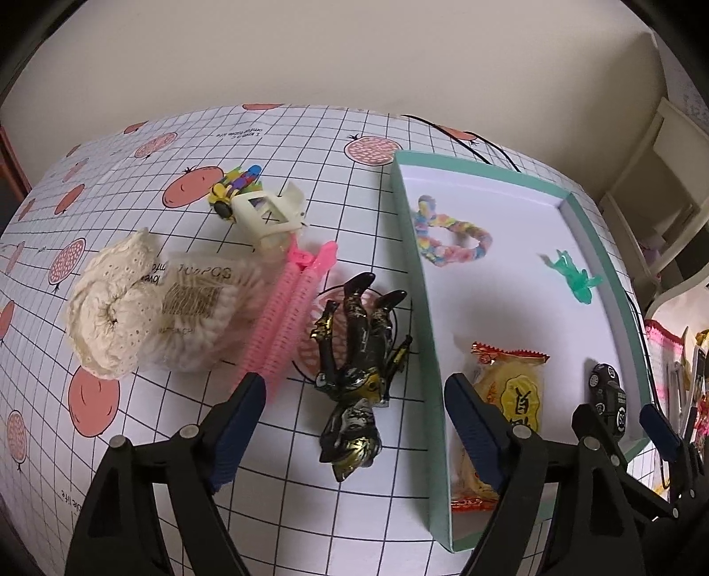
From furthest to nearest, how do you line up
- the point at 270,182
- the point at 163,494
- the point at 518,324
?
the point at 270,182 > the point at 518,324 > the point at 163,494

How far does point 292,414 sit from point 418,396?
7.2 cm

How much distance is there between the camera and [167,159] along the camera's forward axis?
0.24 m

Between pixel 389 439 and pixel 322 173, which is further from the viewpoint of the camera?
pixel 322 173

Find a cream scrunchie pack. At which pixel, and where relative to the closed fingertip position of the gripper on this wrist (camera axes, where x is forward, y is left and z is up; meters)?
(141, 305), offset (0.002, 0.131, 0.035)

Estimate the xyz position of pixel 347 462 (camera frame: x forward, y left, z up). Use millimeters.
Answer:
(106, 2, -69)

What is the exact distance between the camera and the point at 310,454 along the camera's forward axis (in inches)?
5.08

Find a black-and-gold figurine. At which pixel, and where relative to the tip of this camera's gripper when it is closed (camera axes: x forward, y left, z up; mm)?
[354, 367], offset (-5, -1, 6)

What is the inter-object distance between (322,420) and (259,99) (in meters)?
0.47

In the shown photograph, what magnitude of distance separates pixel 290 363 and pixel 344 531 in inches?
4.05

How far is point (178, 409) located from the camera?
0.13 meters

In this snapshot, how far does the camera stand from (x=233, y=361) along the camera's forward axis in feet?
0.49

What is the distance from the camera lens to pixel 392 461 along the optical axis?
13.0cm

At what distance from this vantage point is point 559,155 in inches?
12.63

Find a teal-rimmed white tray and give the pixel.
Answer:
(421, 288)

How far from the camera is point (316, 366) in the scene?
0.501 feet

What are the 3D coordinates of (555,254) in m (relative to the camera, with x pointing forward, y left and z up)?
(0.211, -0.200, 0.051)

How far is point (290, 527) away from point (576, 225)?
0.38 meters

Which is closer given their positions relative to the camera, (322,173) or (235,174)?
(235,174)

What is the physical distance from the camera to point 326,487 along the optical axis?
0.398 feet
